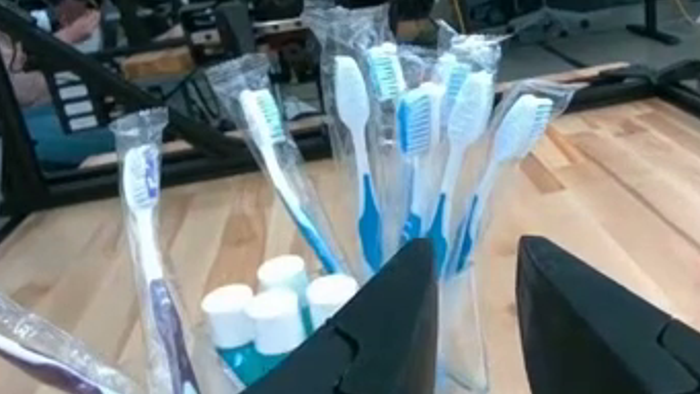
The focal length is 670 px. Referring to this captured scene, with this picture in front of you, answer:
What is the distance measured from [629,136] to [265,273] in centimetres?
47.4

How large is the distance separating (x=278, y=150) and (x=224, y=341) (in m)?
0.098

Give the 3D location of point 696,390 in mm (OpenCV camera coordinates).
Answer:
(31, 18, 58)

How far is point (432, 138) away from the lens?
0.270 m

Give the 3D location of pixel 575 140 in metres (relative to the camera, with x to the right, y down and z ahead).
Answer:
(0.235, -0.059, 0.672)

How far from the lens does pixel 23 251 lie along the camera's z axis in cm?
67.7

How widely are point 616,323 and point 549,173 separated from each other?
56.3 cm

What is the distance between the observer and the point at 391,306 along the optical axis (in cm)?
8.0

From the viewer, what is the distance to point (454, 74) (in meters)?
0.261

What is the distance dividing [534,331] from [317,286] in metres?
0.214

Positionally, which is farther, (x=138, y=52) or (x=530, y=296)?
(x=138, y=52)

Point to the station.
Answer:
(368, 224)

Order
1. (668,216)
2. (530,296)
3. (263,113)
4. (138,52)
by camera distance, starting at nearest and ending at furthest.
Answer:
(530,296) → (263,113) → (668,216) → (138,52)

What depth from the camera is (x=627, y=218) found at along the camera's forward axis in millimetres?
502

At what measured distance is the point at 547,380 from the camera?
0.089 meters

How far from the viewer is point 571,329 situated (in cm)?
7.8

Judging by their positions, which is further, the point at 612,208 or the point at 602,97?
the point at 602,97

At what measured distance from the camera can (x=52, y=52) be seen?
28.26 inches
